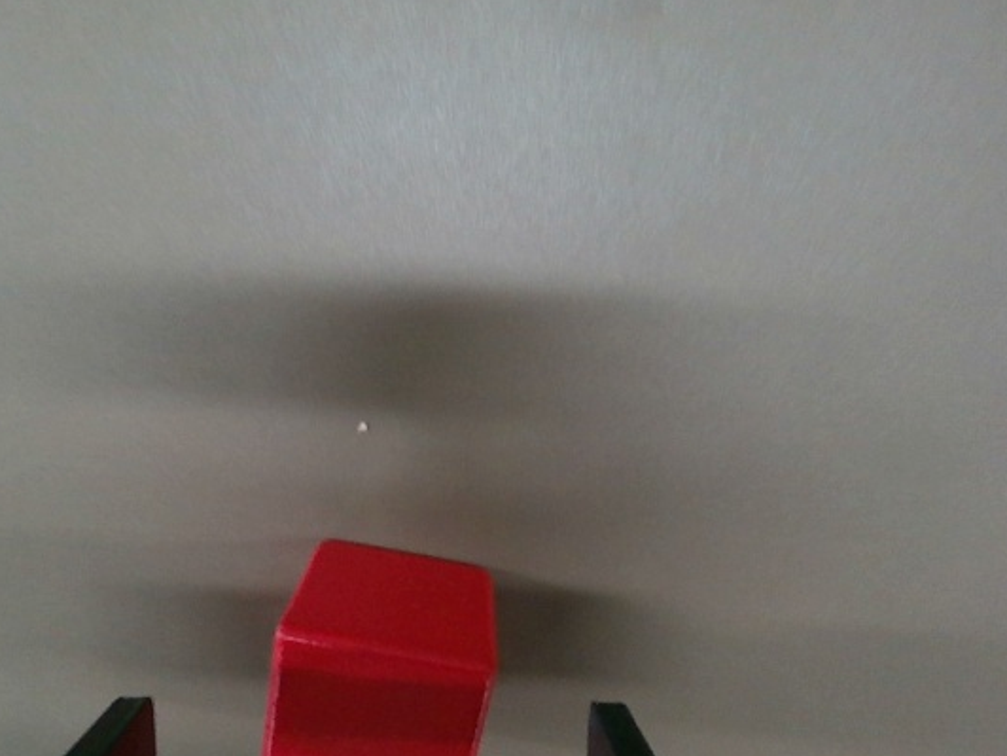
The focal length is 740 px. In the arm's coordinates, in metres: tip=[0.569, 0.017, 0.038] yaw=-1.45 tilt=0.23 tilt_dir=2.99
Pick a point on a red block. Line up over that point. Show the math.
Red block: at (383, 654)
Where the gripper would land: (374, 717)
Offset right in the picture ≈ 0.003 m
Offset up in the picture ≈ 0.015 m
Picture right, in the arm's axes = (cos(yaw), sin(yaw)) = (cos(-1.45), sin(-1.45)) = (0.121, -0.993)
Picture up, in the arm's axes = (-sin(yaw), cos(yaw)) = (0.993, 0.121)
Move = offset right · picture right + offset up · picture up = 0.003 · (0.121, -0.993) + 0.015 · (0.993, 0.121) = (0.015, -0.001) m
Goal = tip + move = (0.569, 0.017) + (0.015, -0.001) = (0.584, 0.016) m
Distance to move = √(0.015² + (-0.001)²) = 0.015 m
Lined up before the move (within 0.02 m)? 0.015 < 0.02, so yes
